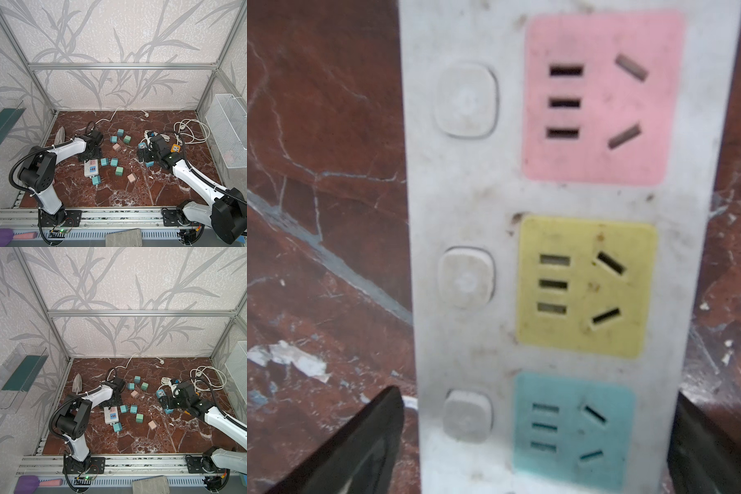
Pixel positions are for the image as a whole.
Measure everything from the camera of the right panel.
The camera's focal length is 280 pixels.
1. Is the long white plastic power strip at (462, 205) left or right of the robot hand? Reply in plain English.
Going by the photo, left.
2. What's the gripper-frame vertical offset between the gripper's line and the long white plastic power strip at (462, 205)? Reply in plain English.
Should be 64 mm up.
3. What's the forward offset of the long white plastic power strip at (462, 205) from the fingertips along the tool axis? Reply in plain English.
That'd be 8 mm.
